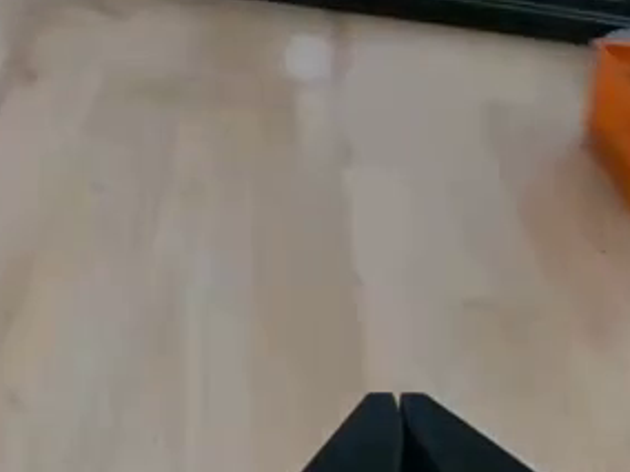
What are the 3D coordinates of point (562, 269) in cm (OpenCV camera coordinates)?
(12.5, 1.7, 36.0)

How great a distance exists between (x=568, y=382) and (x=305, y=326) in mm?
115

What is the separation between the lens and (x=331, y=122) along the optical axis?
438mm

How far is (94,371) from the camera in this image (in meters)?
0.270

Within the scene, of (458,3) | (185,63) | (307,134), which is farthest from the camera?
(458,3)

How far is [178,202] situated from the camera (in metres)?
0.357

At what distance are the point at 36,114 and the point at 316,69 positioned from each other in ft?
0.597

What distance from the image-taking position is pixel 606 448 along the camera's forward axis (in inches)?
10.83

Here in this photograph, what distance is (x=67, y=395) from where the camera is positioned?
25.9 centimetres

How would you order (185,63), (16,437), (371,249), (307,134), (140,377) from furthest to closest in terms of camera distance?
1. (185,63)
2. (307,134)
3. (371,249)
4. (140,377)
5. (16,437)

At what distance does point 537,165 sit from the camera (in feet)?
1.424

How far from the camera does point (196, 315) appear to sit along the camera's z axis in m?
0.299

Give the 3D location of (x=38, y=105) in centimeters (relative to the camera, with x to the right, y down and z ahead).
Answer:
(-15.2, -7.1, 40.5)

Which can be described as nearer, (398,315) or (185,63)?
(398,315)

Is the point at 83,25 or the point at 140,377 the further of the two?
the point at 83,25

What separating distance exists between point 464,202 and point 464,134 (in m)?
0.075

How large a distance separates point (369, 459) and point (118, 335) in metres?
0.225

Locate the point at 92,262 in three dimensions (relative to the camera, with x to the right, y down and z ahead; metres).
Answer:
(-0.097, 0.012, 0.315)

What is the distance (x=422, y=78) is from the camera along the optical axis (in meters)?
0.500

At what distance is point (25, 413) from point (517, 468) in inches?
8.58

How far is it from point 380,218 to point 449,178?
6.1 centimetres

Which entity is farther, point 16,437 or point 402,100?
point 402,100

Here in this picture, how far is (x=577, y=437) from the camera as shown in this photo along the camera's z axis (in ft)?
0.912
